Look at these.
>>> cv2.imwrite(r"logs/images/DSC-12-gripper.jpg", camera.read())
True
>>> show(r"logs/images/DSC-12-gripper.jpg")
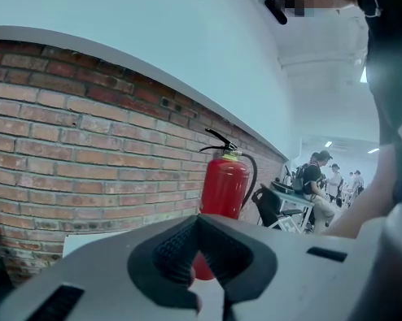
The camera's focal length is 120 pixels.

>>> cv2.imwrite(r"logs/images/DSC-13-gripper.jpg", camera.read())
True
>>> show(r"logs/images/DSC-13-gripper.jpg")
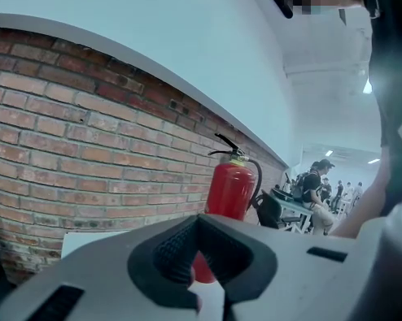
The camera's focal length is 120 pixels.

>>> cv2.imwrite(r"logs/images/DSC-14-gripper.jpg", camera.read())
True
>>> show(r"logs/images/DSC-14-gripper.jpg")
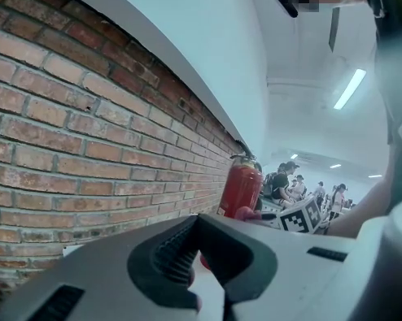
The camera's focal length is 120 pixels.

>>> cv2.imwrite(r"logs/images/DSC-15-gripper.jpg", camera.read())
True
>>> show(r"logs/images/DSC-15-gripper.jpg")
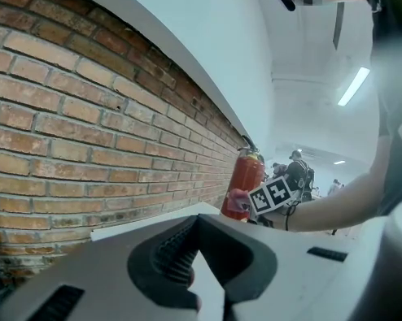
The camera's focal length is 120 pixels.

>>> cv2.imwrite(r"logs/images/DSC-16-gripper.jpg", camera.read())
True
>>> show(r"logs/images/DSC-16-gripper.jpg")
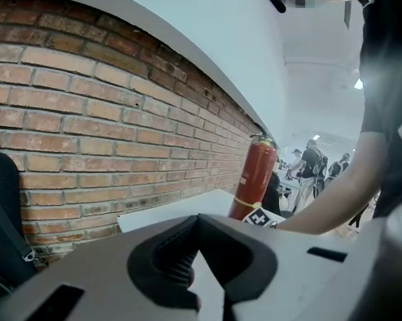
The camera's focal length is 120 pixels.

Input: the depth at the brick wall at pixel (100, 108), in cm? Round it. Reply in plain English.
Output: 30 centimeters from the camera.
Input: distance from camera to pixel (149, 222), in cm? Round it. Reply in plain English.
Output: Maybe 46 centimeters.
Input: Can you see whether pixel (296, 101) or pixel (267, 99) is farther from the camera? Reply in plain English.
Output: My answer is pixel (296, 101).
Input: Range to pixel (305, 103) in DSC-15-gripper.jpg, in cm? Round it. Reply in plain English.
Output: That's 236 centimeters.
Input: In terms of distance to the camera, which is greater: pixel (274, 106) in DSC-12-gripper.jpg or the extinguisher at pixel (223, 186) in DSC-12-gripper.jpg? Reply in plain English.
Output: It would be pixel (274, 106) in DSC-12-gripper.jpg.
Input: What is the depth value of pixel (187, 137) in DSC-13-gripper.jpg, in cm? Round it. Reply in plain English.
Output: About 64 centimeters.
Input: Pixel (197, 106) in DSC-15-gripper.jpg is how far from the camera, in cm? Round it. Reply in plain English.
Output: 64 centimeters, roughly.
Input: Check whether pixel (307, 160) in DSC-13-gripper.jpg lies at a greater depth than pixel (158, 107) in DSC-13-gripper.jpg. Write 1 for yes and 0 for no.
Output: 1
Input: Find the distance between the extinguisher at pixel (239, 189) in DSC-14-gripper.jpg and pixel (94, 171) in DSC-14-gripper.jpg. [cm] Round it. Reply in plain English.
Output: About 47 centimeters apart.
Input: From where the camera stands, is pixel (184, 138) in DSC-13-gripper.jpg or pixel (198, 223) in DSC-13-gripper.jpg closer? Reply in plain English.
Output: Pixel (198, 223) in DSC-13-gripper.jpg is closest.
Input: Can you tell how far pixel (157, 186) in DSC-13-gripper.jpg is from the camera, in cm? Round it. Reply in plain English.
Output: 57 centimeters.
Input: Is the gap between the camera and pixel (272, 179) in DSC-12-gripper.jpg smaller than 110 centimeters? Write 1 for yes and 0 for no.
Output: 0
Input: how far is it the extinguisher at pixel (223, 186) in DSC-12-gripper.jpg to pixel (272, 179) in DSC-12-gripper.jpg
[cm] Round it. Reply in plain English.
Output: About 231 centimeters apart.
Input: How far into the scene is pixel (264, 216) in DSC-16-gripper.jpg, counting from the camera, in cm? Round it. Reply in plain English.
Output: Its depth is about 35 centimeters.
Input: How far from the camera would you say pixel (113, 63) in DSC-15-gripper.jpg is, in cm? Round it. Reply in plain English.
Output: Pixel (113, 63) in DSC-15-gripper.jpg sits about 26 centimeters away.
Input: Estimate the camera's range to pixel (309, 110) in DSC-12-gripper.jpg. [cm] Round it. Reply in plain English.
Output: 254 centimeters, roughly.
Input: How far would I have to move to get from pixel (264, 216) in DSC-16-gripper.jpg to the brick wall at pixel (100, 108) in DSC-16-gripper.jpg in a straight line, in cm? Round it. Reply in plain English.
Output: Somewhere around 61 centimeters.
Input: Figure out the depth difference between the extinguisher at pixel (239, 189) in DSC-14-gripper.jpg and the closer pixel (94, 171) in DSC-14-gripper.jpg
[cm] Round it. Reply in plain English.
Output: That's about 11 centimeters.
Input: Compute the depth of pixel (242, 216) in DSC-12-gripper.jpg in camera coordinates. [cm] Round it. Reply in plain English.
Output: The depth is 147 centimeters.
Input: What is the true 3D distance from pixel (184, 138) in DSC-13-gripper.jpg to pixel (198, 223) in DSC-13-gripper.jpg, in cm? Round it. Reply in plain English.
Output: Approximately 56 centimeters.
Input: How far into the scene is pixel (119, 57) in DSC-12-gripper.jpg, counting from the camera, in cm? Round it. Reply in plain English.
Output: Somewhere near 28 centimeters.
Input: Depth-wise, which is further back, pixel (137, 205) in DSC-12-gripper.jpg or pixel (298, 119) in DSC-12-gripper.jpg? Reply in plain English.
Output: I think pixel (298, 119) in DSC-12-gripper.jpg.
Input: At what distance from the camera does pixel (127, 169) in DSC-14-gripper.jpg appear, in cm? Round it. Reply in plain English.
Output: Around 40 centimeters.
